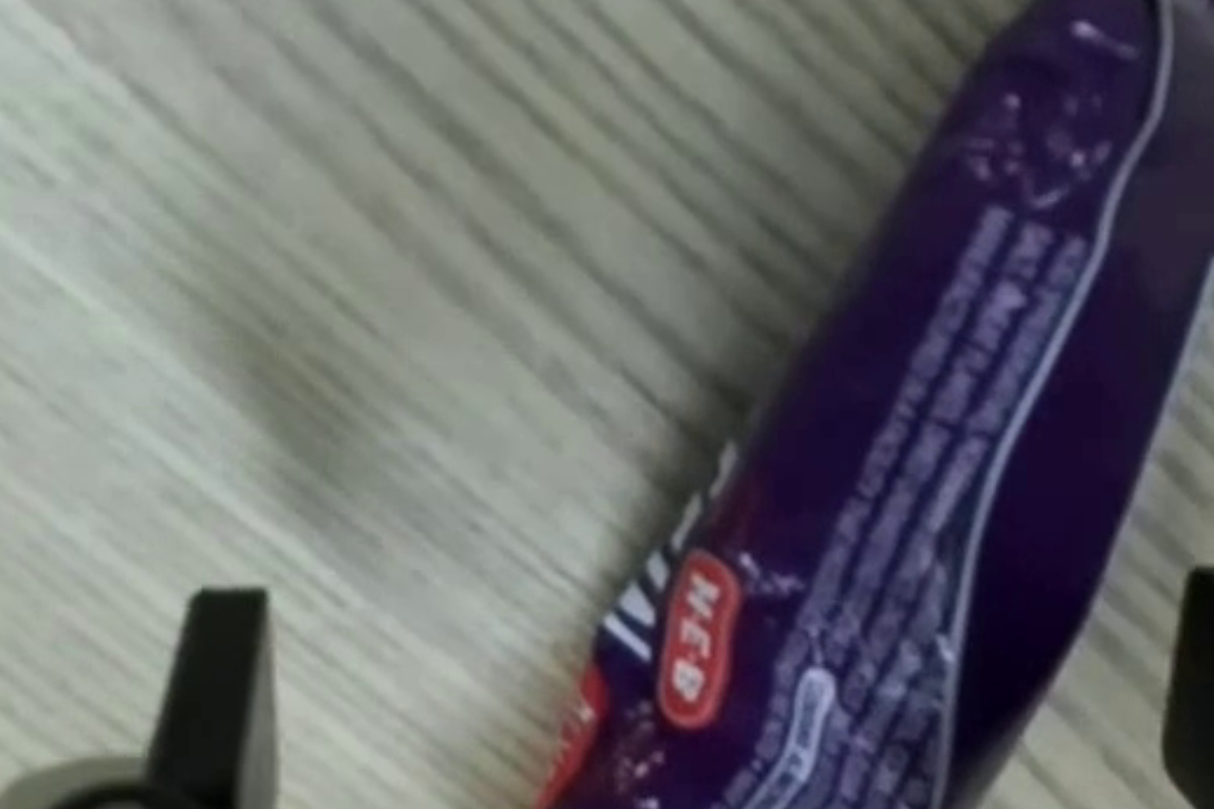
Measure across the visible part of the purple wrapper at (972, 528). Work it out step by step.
True size: about 3.3 cm
Edge pixels: (769, 397), (1090, 604)
Apparent size = sqrt((1090 - 769)^2 + (604 - 397)^2) = 382 px
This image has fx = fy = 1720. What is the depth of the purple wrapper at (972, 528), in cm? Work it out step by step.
Depth = focal length * true size / apparent size = 1720 * 3.3 / 382 = 14.9 cm
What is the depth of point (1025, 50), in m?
0.139
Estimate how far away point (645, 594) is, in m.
0.177
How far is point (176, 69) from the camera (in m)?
0.167
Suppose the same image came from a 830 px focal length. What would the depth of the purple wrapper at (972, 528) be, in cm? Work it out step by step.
Depth = focal length * true size / apparent size = 830 * 3.3 / 382 = 7.2 cm
